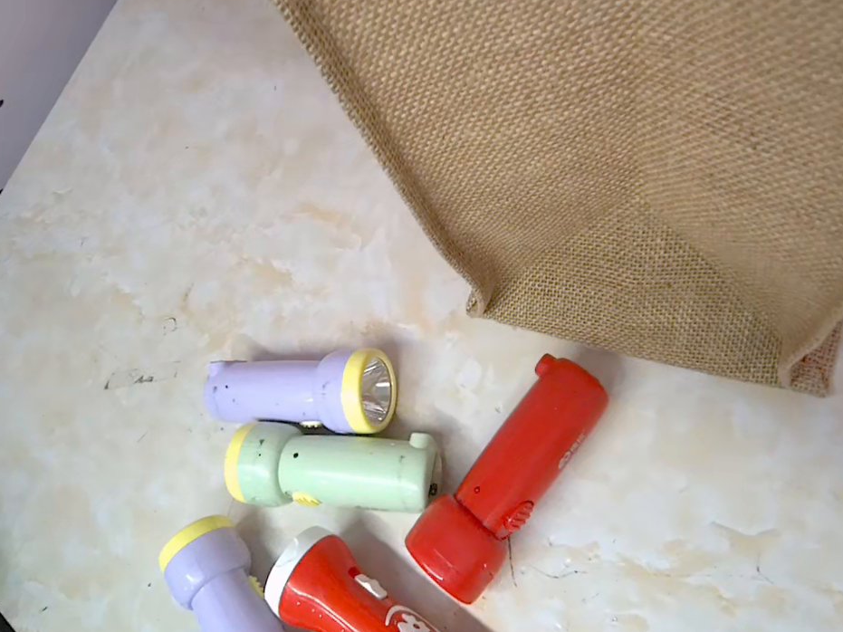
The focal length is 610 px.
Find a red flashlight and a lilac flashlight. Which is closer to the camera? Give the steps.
Red flashlight: pixel (467, 523), depth ≈ 29.4 cm
Lilac flashlight: pixel (340, 392), depth ≈ 33.5 cm
Compare the depths: 29.4 < 33.5
Closer to the camera: red flashlight
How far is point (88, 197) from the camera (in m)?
0.534
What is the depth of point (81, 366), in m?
0.479
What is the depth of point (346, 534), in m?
0.358
